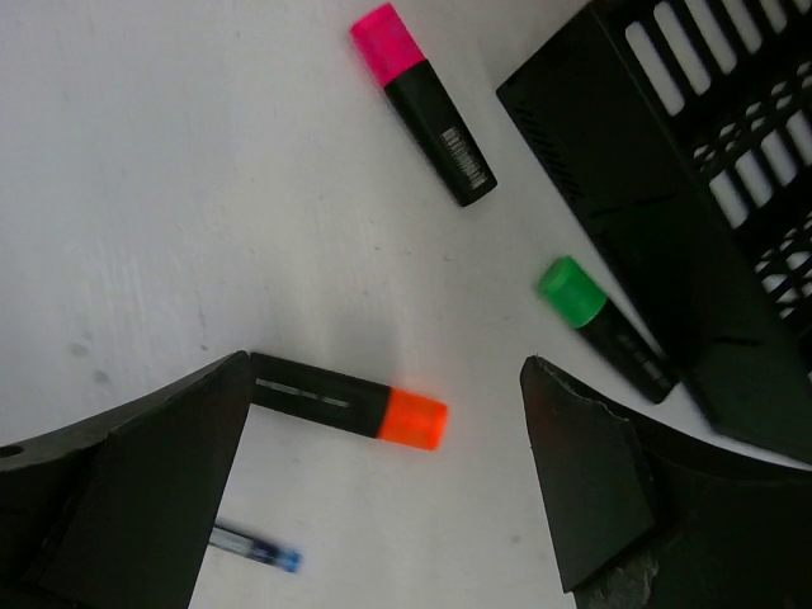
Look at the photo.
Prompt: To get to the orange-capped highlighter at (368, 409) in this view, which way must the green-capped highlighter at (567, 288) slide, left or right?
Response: left

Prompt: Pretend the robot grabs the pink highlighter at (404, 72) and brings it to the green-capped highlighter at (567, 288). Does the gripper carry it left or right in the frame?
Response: right

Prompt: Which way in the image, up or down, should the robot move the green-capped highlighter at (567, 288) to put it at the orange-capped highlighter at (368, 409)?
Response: down

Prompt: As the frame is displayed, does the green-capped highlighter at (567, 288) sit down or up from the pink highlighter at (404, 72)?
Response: down

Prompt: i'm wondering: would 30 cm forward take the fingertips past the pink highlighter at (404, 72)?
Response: Yes

